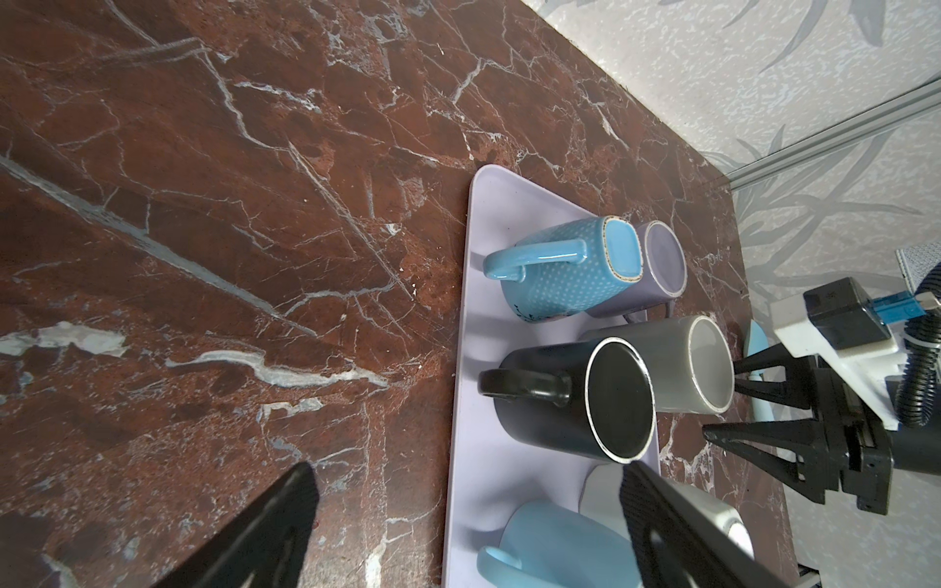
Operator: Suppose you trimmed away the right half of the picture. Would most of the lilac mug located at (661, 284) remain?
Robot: No
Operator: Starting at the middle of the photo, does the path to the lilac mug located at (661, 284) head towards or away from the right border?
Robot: Towards
